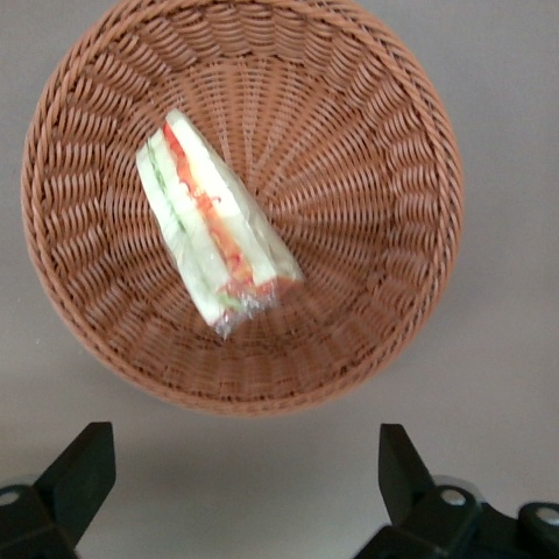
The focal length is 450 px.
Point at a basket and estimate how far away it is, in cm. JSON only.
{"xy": [374, 175], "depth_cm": 33.0}
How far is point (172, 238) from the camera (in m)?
0.27
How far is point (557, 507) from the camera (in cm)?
9.7
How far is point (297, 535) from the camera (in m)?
0.44
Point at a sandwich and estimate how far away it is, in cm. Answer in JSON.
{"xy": [214, 227], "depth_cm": 25.2}
